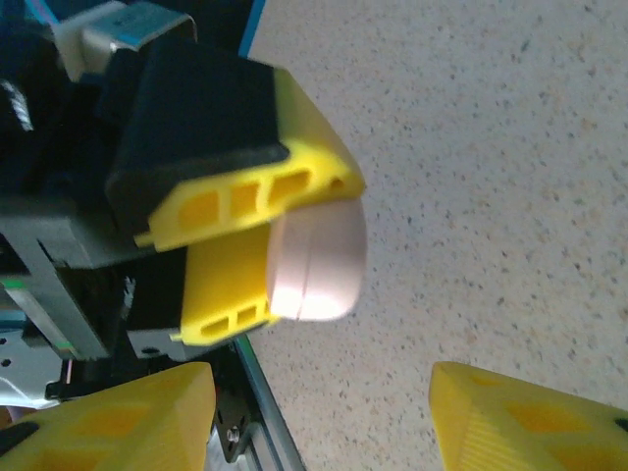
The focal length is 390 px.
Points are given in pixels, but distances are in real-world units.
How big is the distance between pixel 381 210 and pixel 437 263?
0.059 metres

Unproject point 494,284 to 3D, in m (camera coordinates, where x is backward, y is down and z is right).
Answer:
(-0.182, 0.021, 0.085)

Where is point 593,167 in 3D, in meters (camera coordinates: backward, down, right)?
(-0.155, -0.029, 0.113)

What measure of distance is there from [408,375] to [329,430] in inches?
3.30

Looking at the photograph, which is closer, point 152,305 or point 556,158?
point 152,305

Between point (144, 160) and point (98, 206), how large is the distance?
13mm

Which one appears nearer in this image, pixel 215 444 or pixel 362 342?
pixel 362 342

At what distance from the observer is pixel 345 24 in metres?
0.322

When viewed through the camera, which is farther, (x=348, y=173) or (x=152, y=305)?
(x=152, y=305)

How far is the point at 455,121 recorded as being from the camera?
0.704 feet

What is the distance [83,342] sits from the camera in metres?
0.110

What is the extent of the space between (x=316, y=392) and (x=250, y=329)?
6.17 inches

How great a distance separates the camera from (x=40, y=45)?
8.3cm

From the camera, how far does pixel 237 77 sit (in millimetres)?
97

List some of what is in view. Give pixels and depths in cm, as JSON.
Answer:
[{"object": "metal rail", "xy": [260, 402], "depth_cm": 34.3}]

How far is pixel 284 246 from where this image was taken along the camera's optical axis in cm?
9.9

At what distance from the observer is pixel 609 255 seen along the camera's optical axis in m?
0.146

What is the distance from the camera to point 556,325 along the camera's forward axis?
0.157 metres
